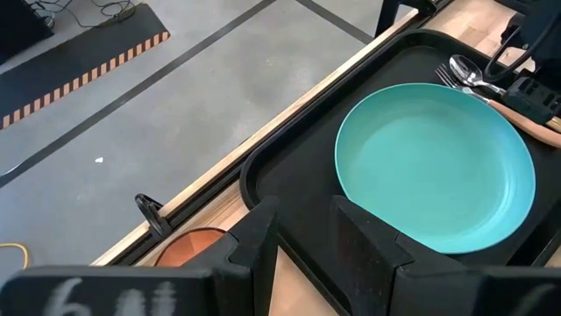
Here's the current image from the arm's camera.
Q1. How far must I translate sideways so my jaws align with the plate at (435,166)? Answer in centimetres. Just the number. Use signs: + is right.
A1. 21

Q2. How far forward of the tool tip is the tray at (289,167), along the tool axis? Answer in centimetres. Just the number.
A2. 31

Q3. Still short of the plate after the jaws advance 15 cm straight ahead? Reply YES or NO.
A3. YES

